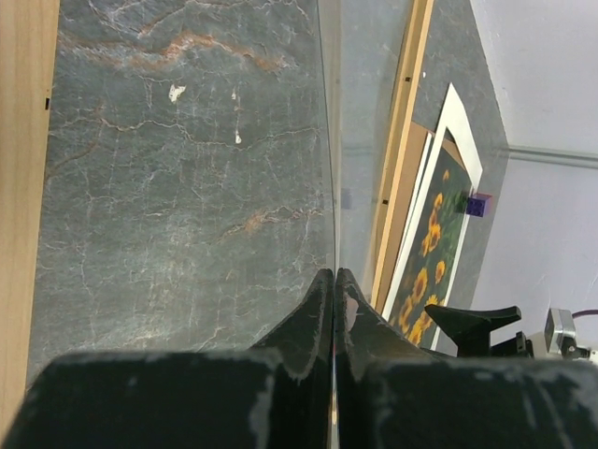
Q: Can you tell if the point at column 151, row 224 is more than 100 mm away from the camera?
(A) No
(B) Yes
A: B
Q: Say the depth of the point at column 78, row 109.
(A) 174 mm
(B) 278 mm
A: A
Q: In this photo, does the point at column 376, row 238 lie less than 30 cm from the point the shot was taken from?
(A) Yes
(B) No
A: B
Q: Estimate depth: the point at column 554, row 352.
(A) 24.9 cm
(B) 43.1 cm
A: B
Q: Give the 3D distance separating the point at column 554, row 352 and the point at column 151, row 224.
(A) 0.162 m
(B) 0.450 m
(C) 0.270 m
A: B
